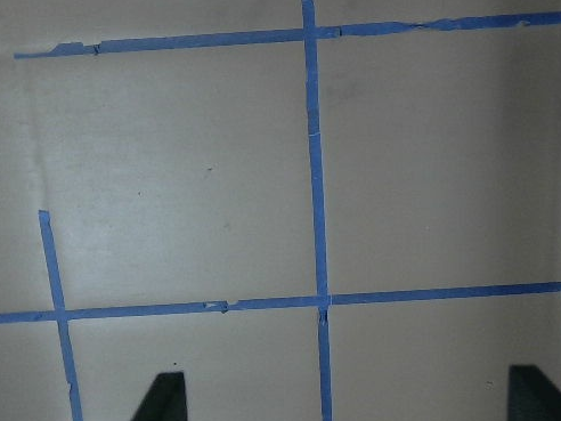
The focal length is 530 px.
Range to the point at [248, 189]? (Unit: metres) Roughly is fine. 0.47 m
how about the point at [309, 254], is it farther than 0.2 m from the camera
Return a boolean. true
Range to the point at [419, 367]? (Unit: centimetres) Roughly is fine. 51 cm
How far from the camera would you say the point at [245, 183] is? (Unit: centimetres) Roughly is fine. 47 cm
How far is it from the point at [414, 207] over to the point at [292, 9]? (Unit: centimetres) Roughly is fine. 20 cm
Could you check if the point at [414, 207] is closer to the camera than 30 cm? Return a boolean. false
